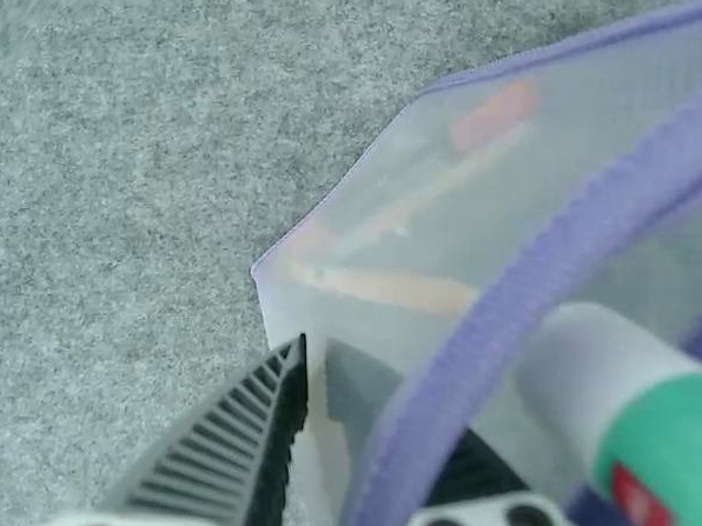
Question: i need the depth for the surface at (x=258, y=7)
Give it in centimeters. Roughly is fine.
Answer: Looks like 27 centimeters.

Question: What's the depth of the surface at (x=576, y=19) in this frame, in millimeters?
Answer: Depth: 265 millimeters.

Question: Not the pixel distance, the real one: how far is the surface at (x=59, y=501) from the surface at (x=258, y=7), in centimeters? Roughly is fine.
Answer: Straight line: 27 centimeters.

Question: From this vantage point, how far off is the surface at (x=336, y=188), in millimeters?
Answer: Maybe 266 millimeters.

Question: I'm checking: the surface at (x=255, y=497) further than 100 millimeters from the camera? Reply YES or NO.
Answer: NO

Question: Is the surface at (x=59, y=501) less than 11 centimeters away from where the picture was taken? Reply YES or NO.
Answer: NO

